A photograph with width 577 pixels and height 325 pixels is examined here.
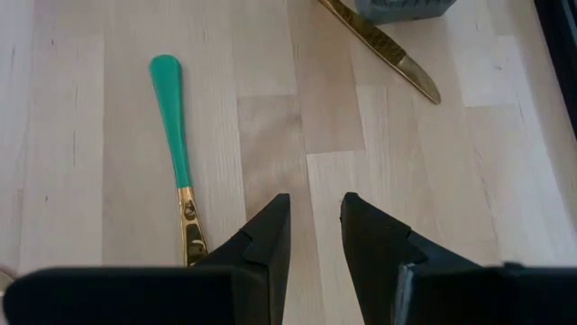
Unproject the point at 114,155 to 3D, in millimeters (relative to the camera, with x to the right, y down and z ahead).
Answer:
(-119, -5, 201)

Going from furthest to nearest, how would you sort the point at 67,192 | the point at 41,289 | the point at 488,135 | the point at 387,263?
the point at 488,135 → the point at 67,192 → the point at 387,263 → the point at 41,289

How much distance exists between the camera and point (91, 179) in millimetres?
196

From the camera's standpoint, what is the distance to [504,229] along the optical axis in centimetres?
22.8

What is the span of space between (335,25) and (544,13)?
20.6 cm

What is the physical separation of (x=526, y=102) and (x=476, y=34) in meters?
0.075

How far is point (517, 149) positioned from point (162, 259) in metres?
0.293

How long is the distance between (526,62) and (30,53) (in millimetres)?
408

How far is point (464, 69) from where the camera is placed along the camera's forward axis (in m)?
0.254

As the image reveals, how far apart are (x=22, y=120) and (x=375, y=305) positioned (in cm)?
24.7

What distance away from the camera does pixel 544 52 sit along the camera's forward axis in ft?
0.882

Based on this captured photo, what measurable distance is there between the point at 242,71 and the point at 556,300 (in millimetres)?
222

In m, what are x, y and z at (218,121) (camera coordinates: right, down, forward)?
(-0.050, -0.030, 0.216)

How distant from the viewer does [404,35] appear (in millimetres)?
253

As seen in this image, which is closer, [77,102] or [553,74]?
[77,102]

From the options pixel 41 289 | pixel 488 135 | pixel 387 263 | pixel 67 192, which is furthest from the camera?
pixel 488 135

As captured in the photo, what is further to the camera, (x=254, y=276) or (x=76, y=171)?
(x=76, y=171)

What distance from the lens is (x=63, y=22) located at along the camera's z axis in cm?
21.6

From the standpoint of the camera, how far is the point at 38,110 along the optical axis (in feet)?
0.658

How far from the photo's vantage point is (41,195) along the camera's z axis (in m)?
0.190

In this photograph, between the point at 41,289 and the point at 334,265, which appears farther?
the point at 334,265

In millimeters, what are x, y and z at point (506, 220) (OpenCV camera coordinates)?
(175, 46, 230)

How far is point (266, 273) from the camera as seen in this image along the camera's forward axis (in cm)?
5.8
